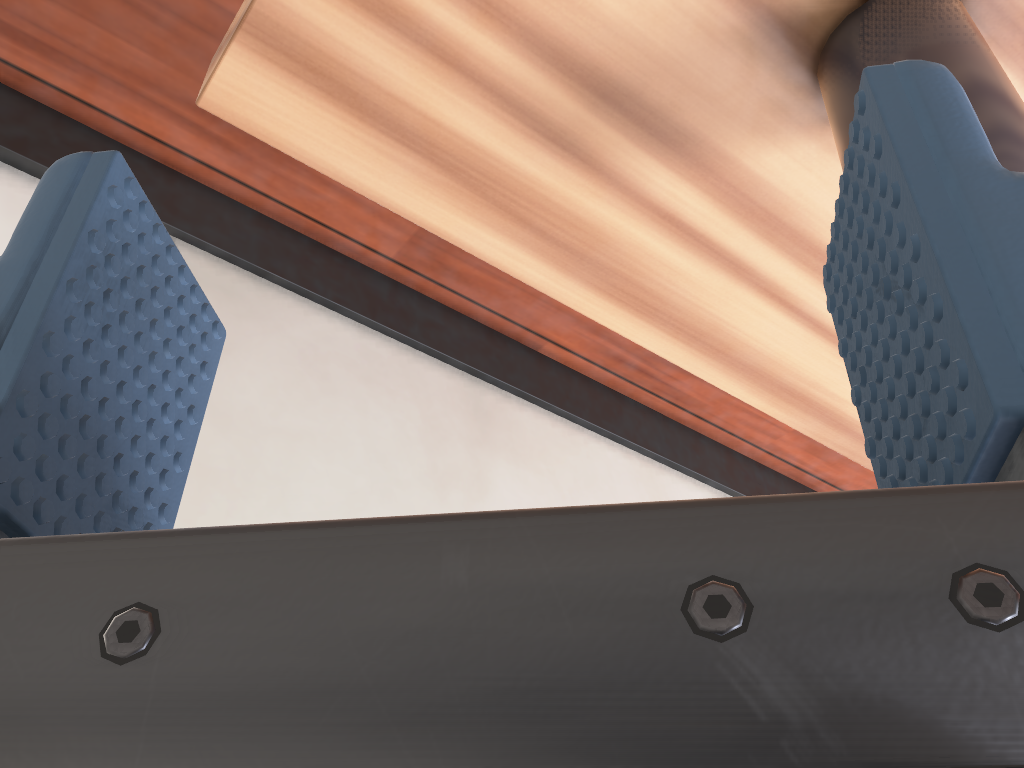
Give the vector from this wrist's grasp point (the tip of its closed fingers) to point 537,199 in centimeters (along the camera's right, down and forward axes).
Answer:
(1.7, -7.9, 37.2)

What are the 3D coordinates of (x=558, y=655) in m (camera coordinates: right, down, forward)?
(0.003, 0.019, 0.062)

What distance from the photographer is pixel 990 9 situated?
409 mm

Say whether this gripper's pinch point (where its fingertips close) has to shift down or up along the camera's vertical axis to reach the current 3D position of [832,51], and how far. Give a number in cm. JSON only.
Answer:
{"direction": "up", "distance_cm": 12.9}

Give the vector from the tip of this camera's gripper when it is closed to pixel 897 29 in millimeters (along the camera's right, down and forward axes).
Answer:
(167, -128, 257)

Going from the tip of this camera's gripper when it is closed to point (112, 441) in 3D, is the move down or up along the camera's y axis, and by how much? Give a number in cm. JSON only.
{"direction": "down", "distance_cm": 3.1}

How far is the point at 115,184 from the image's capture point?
0.12 m

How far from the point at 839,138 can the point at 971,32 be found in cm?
6.6

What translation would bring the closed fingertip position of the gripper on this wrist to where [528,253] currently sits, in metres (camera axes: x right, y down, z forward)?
(0.012, -0.054, 0.405)

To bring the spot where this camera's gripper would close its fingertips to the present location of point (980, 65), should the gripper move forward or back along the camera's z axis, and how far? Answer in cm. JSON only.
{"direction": "forward", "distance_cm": 23.3}

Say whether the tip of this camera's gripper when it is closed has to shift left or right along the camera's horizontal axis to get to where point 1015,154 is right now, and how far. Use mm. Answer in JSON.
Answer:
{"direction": "right", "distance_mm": 186}

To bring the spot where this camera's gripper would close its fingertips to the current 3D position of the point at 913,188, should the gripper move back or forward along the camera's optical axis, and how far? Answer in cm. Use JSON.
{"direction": "back", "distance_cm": 3.5}

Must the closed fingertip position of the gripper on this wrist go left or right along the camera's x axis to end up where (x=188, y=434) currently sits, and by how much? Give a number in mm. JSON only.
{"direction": "left", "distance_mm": 45}

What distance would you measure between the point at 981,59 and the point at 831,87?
0.207 ft

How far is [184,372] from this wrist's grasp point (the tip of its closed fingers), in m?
0.05

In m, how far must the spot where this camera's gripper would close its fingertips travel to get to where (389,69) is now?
0.34

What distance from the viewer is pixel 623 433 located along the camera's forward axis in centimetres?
188.0

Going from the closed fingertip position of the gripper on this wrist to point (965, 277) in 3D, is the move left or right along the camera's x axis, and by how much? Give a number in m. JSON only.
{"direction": "right", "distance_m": 0.046}

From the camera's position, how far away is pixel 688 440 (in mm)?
2014

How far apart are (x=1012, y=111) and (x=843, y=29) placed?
9.8cm
